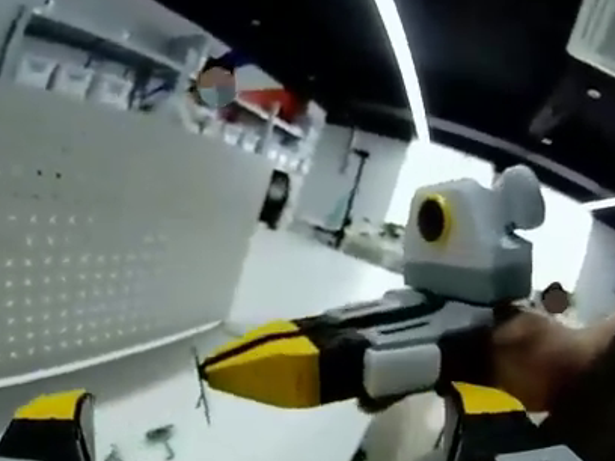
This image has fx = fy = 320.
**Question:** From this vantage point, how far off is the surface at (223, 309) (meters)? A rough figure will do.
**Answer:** 0.66 m

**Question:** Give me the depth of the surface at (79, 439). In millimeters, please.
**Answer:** 58 mm

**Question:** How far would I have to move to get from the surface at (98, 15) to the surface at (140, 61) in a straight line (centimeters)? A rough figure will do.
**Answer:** 64 cm

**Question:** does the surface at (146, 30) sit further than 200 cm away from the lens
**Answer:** Yes

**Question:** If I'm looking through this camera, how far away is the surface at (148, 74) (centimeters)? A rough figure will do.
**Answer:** 262 cm

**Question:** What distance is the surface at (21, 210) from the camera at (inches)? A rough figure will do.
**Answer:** 9 in

